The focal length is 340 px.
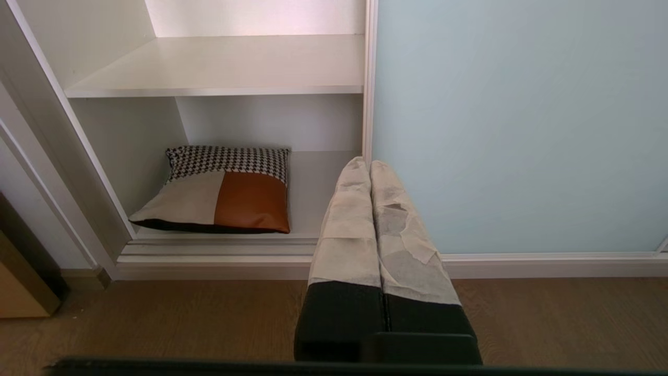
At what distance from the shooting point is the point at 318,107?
1.270m

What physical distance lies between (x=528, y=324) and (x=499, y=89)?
0.596 m

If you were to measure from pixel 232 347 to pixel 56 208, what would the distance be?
536mm

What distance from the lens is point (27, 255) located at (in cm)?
88.1

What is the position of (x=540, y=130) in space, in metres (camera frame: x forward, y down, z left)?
(0.713, -0.114, -0.433)

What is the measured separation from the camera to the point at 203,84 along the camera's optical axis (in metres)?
0.759

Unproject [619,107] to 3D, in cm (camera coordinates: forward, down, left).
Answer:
(68.8, -15.6, -57.8)

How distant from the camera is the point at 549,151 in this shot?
74.5 cm

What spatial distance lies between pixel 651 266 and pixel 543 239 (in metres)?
0.346

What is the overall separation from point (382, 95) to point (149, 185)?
32.31 inches

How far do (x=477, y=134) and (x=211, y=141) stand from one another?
1.016m

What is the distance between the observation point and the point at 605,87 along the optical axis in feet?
2.171

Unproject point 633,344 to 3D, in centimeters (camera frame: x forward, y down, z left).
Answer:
(81.7, 39.2, -72.5)

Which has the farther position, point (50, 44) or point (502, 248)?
point (502, 248)

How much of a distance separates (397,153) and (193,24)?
2.669ft

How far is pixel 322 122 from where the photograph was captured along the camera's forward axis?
130.4 cm

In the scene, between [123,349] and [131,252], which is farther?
[131,252]

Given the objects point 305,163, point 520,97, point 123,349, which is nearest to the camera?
point 520,97

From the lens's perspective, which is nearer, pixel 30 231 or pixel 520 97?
pixel 520 97

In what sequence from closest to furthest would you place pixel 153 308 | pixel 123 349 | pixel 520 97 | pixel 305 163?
pixel 520 97 < pixel 123 349 < pixel 153 308 < pixel 305 163

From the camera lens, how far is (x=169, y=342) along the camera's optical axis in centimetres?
82.1

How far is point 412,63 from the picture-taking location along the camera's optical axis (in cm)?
62.6

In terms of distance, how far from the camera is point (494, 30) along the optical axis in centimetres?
59.3
